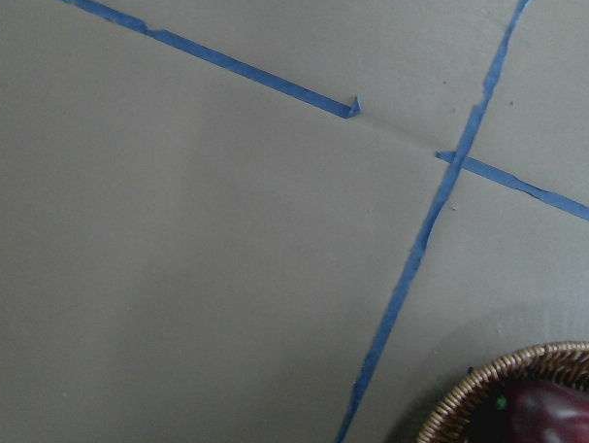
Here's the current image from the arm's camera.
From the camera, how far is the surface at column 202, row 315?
34.6cm
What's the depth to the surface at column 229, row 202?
35.1cm
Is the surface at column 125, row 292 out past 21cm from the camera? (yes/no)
yes
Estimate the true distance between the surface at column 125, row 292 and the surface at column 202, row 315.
6.2cm
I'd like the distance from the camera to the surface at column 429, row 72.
35.4cm
